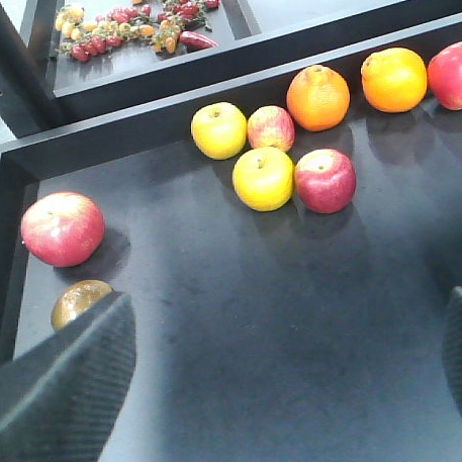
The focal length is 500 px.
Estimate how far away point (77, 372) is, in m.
0.089
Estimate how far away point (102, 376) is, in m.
0.099
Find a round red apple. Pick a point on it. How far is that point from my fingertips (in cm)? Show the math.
Where the fingertips would meet: at (292, 322), depth ≈ 12.0 cm
Round red apple: at (64, 224), depth ≈ 60.3 cm
Ahead = object depth - fingertip depth = 60.3 - 12.0 = 48.3 cm
Right of the fingertips ≈ -27.1 cm
Down from the fingertips ≈ 0.3 cm
Straight-line distance = √(ahead² + right² + down²) = √(48.3² + (-27.1)² + 0.3²) = 55.4 cm
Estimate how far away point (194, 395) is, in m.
0.508
